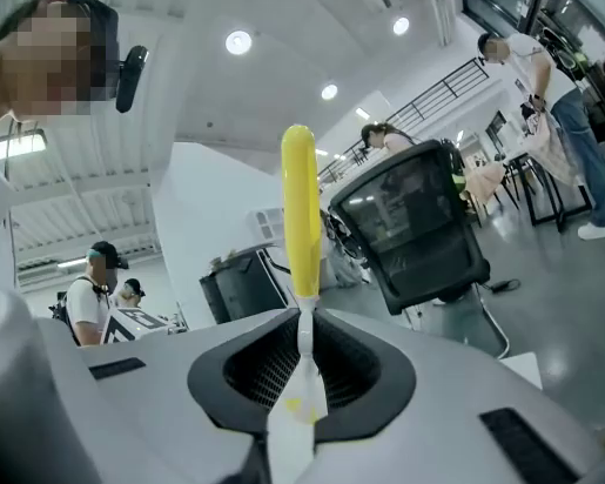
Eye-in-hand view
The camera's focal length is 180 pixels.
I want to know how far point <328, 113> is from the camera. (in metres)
5.104m
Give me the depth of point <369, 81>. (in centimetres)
405.8cm
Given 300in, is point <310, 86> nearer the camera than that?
yes
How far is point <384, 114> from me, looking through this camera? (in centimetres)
448.1cm
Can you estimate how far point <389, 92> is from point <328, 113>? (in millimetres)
2163mm
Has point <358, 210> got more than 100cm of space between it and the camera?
no
